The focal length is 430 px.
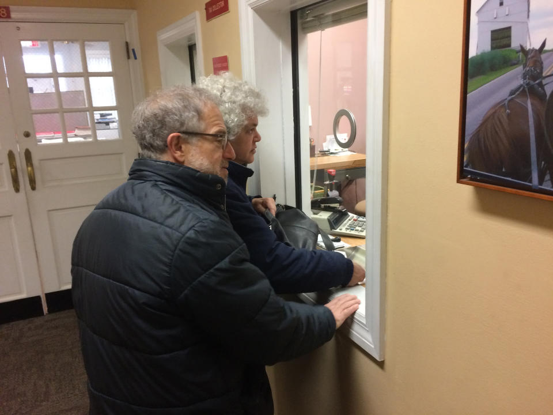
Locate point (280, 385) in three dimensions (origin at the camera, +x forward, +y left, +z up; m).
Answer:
(1.79, -0.02, -0.75)

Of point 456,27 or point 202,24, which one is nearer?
point 456,27

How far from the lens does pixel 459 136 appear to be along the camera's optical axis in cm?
78

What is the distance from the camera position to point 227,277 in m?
0.86

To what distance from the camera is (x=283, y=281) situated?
4.03 ft

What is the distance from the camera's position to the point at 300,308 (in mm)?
1071

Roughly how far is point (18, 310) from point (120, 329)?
2649mm

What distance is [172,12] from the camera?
233cm

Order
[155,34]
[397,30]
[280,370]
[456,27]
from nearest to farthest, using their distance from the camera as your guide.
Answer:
[456,27] → [397,30] → [280,370] → [155,34]

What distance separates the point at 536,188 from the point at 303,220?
2.95ft

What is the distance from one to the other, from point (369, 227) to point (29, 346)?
2.58m

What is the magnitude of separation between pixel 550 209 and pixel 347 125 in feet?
3.89

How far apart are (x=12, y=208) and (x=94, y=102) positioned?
2.99 ft

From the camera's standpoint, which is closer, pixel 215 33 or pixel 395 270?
pixel 395 270

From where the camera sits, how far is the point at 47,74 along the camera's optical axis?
9.40 ft

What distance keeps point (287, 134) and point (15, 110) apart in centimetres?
208

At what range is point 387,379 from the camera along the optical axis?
1171mm

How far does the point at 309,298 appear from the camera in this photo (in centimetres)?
146

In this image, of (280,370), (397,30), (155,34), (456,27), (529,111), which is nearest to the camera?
(529,111)

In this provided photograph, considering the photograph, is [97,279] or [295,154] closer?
[97,279]

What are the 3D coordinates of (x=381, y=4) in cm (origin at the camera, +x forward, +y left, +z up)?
(93, -23, 44)

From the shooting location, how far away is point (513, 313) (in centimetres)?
77

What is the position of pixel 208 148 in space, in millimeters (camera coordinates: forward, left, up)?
(1006, 161, 139)
